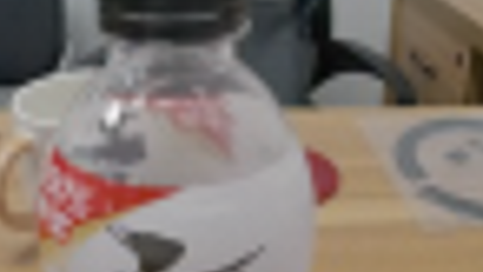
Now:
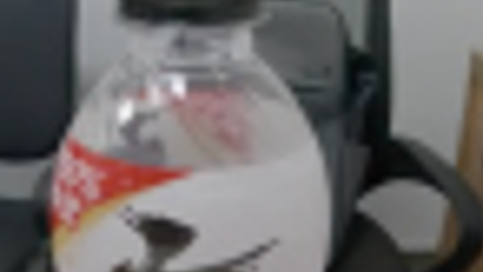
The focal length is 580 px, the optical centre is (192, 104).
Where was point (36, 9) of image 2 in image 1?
out of view
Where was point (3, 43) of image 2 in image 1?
out of view
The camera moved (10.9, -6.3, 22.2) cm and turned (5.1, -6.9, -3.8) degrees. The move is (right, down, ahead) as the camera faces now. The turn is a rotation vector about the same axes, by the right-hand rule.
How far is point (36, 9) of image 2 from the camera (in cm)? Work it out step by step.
Same point in image 1: out of view, so can't triangulate
Depth: about 115.8 cm
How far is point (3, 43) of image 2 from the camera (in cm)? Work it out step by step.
Same point in image 1: out of view, so can't triangulate
Depth: about 117.3 cm
